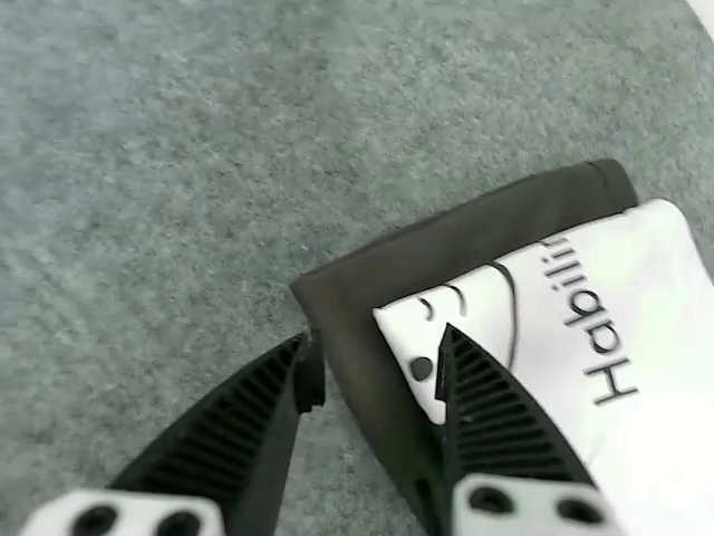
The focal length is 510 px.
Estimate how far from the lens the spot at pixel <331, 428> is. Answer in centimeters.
It's roughly 21.9 centimeters from the lens.
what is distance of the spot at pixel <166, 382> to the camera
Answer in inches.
8.0 inches.
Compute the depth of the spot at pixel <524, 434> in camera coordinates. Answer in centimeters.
That's 8.7 centimeters.
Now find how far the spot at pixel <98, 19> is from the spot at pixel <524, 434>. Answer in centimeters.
24.0 centimeters
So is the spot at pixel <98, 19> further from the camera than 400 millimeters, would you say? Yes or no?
no
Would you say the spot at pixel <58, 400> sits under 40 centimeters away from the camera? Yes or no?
yes
